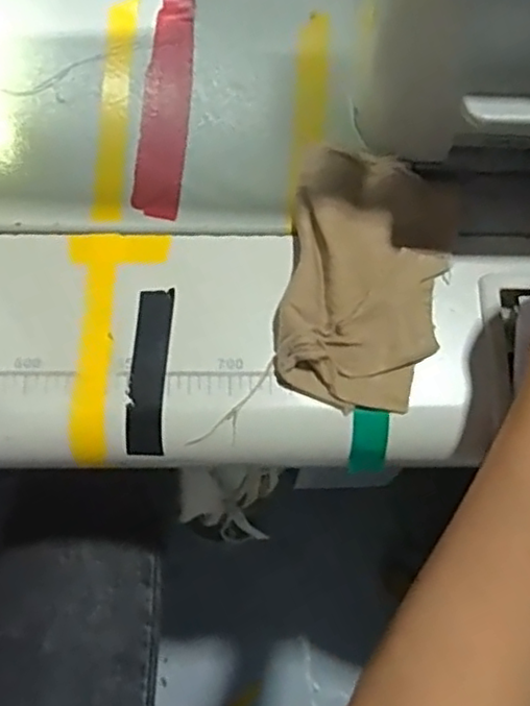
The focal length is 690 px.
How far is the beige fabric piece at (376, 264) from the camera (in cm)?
34.4
